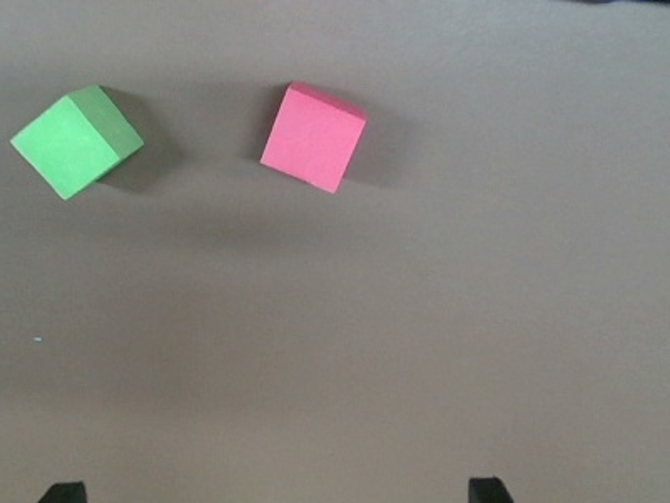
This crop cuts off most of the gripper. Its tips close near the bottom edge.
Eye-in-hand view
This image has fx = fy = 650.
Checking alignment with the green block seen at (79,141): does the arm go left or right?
Left for the green block seen at (79,141).
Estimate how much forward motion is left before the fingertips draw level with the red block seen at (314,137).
About 31.6 cm.
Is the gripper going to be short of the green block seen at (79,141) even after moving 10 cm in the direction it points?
Yes.
